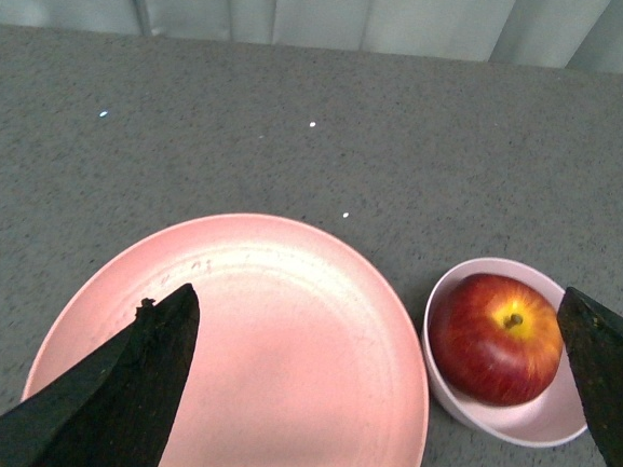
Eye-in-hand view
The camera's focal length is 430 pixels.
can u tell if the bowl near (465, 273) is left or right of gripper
From what I can see, right.
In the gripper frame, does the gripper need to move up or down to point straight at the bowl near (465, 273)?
For pointing at the bowl near (465, 273), the required vertical shift in the tool frame is down.
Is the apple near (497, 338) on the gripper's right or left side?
Right, judging by the image.
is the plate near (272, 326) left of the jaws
Yes
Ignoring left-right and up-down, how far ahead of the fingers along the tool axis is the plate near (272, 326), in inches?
Roughly 5.5 in.
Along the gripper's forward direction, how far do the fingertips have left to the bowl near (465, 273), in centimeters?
Roughly 16.5 cm.
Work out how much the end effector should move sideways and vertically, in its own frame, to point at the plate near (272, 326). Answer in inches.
Move the gripper 2.1 in to the left and 5.5 in down.
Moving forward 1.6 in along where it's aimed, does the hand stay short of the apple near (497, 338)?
Yes
